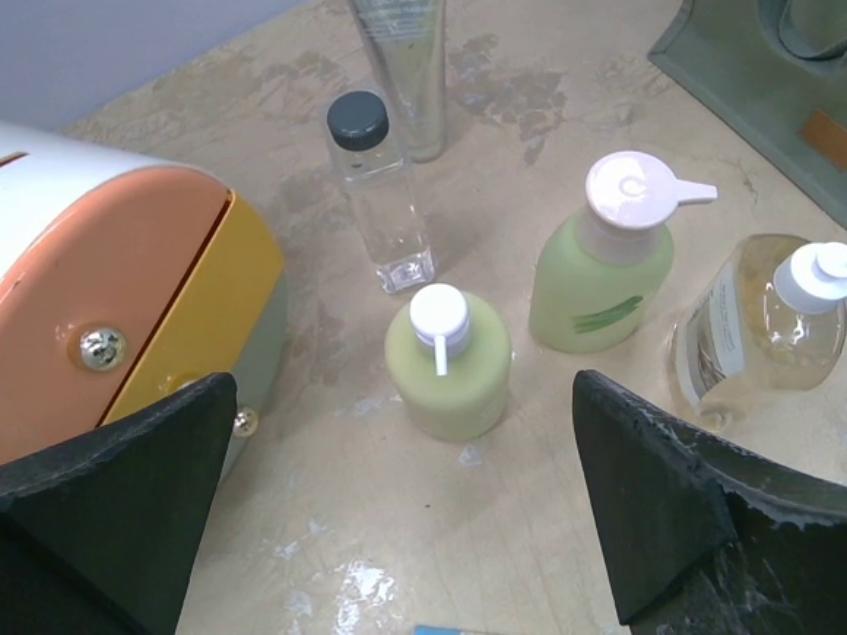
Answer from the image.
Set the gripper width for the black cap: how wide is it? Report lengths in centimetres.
3.4

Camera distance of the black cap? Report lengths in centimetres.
33.2

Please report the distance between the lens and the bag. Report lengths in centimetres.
37.9

